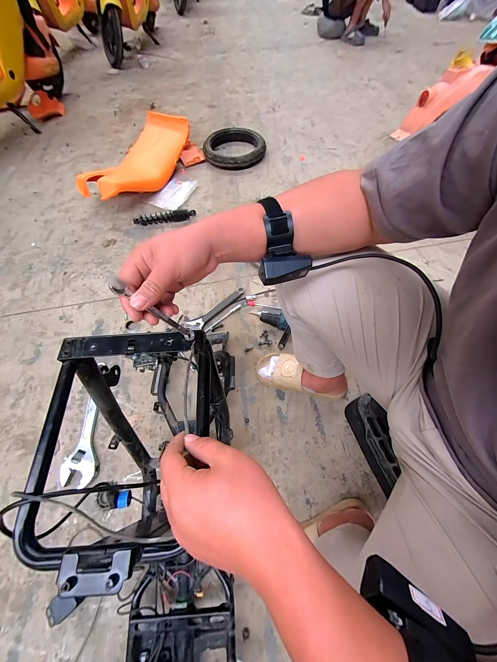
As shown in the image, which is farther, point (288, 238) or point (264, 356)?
point (264, 356)

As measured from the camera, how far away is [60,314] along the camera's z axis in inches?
33.70

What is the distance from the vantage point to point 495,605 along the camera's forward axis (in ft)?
0.647

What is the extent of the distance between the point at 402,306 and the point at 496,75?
236 millimetres

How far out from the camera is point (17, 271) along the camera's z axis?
959 millimetres

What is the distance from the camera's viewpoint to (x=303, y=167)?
1.290m

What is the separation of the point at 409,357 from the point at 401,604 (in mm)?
278

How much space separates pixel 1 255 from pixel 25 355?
0.551 meters

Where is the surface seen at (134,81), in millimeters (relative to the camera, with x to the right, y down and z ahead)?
(-883, -1930, 1746)

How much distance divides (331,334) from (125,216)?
1.172 metres

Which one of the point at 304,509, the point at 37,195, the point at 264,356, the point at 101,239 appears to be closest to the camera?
the point at 304,509

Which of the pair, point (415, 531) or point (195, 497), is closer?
point (195, 497)

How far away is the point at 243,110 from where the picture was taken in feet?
5.152

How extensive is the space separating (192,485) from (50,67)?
2.477 metres

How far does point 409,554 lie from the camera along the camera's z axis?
10.11 inches

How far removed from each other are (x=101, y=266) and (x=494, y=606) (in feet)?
4.096

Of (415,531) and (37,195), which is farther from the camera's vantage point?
(37,195)

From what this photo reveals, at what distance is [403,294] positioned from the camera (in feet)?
1.123

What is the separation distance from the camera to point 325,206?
0.940 feet

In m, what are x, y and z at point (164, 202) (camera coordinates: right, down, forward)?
(-0.416, -0.642, 1.124)

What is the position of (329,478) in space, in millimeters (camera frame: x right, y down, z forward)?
(220, 403, 616)

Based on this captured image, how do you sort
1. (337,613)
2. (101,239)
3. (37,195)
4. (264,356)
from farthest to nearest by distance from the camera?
(37,195) → (101,239) → (264,356) → (337,613)

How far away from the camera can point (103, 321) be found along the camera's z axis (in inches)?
33.13
